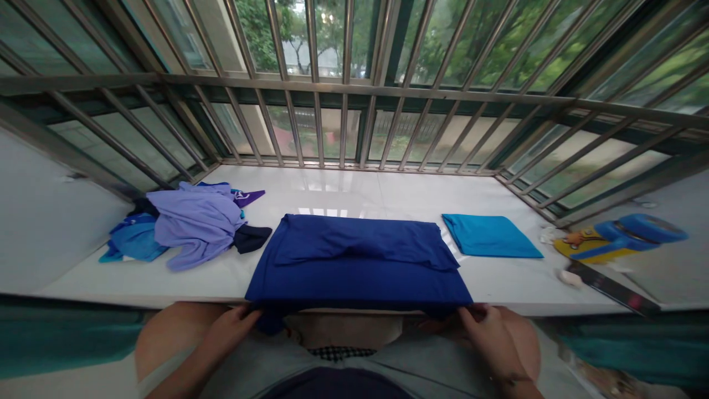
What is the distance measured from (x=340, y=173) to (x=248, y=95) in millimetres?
534

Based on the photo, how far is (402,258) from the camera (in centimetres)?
47.6

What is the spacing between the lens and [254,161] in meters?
0.86

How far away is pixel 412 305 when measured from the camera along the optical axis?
1.431 ft

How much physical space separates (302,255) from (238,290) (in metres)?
0.17

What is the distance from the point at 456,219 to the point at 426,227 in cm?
13.3

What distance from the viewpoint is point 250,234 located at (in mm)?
505

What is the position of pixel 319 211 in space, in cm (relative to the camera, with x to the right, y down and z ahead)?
(-22.3, 16.6, 126.8)

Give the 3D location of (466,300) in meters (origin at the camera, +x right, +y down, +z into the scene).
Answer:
(0.282, 0.339, 0.415)

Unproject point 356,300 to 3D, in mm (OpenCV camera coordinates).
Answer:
(19, 352, 429)

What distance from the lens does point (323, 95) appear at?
62.5 cm

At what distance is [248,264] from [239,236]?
0.10m

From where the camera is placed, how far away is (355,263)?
1.512 ft

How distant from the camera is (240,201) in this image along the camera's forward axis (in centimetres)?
63.5

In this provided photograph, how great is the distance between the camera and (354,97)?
626mm

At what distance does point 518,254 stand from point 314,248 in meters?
0.61

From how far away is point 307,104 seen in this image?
67.2cm
